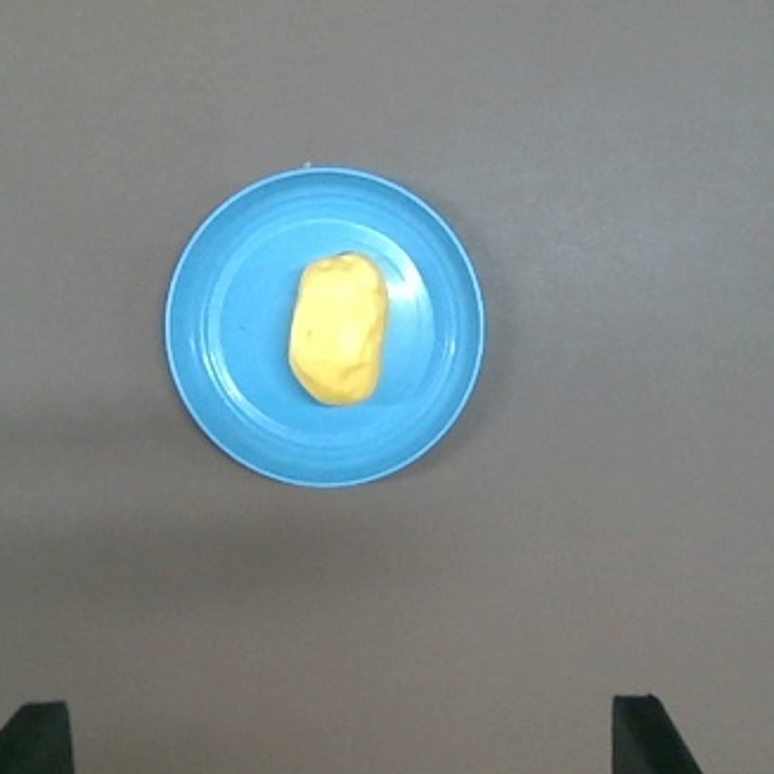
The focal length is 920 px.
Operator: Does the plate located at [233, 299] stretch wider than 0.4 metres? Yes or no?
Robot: no
